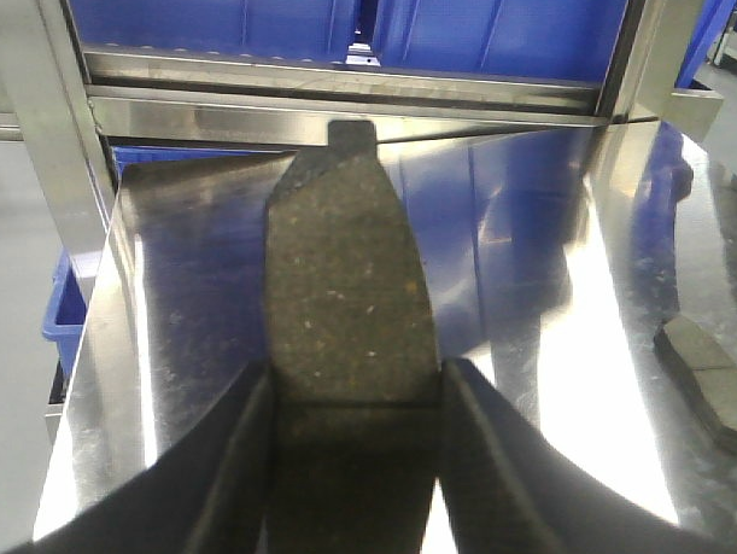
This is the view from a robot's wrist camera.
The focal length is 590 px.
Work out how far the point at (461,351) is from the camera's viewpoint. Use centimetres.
About 41.7 centimeters
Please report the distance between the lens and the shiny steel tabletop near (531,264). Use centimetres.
About 49.5 centimeters
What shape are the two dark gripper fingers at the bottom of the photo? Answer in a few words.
long and tapering towards the tips
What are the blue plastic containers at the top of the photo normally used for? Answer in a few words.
storing or carrying things
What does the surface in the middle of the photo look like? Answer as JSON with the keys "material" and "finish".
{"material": "metal", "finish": "shiny and reflective"}
